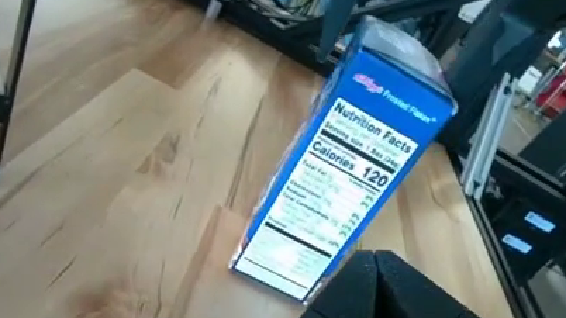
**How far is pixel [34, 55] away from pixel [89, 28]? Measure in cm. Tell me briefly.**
Roughly 6.8 cm in a straight line.

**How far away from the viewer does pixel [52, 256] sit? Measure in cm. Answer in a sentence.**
Pixel [52, 256] sits about 18.3 cm away.

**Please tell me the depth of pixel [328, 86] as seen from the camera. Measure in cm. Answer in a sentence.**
The depth is 18.9 cm.

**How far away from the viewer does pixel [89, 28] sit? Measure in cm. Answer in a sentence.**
Pixel [89, 28] sits about 34.7 cm away.

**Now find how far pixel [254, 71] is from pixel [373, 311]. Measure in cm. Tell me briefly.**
Around 38.4 cm, point to point.

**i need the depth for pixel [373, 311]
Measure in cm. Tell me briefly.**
Depth: 7.2 cm.

